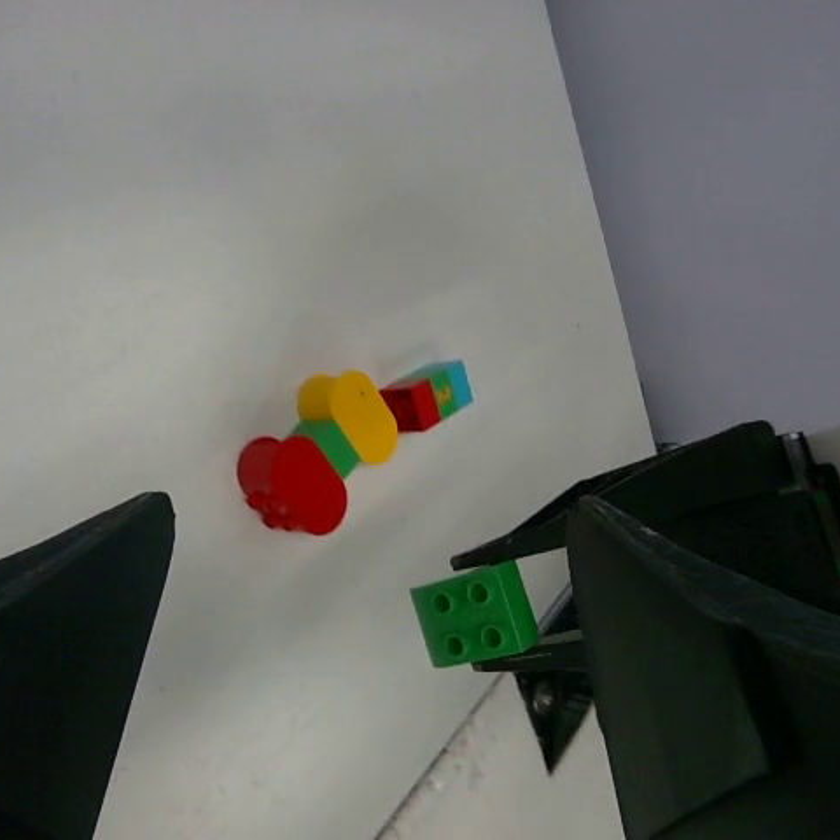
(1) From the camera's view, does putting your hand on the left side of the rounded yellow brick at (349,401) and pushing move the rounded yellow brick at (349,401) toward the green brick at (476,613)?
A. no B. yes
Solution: B.
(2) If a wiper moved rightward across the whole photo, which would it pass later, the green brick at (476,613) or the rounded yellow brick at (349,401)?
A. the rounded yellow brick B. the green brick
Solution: B.
